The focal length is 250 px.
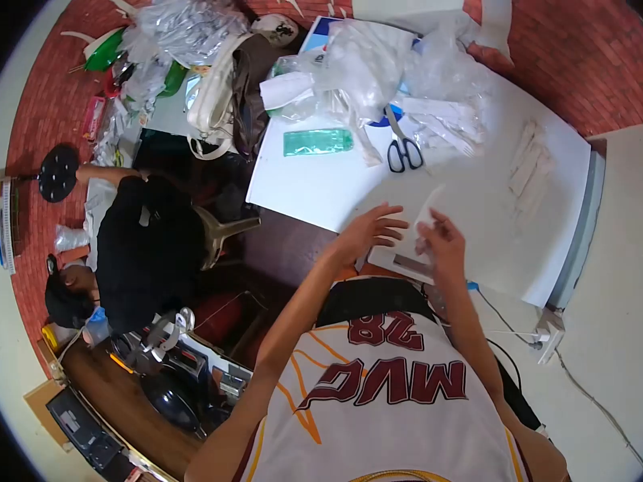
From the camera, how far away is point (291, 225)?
4.888 ft

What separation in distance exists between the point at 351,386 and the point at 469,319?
9.04 inches

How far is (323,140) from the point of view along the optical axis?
545 mm

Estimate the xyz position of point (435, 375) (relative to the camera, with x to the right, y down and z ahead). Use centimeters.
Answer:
(14.4, 17.4, 25.8)

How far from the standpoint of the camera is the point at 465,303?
34.0 cm

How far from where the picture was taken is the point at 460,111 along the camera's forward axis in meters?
0.429

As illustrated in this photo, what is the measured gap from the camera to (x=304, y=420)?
0.207 m

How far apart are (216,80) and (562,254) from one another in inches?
43.62

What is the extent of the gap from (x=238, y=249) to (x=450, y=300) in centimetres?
139.1

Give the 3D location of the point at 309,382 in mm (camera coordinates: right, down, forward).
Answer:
(-18, 178, 275)

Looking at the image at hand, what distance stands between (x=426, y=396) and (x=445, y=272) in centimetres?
20.3

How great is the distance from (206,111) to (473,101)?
26.68 inches

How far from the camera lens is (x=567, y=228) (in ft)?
1.498

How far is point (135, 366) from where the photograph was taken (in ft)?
2.844

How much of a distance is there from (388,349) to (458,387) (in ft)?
0.381

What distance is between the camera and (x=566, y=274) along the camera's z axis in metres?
0.471

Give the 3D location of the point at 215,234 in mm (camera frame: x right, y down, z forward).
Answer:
(-510, -33, 1113)

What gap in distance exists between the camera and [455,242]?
37.6 cm
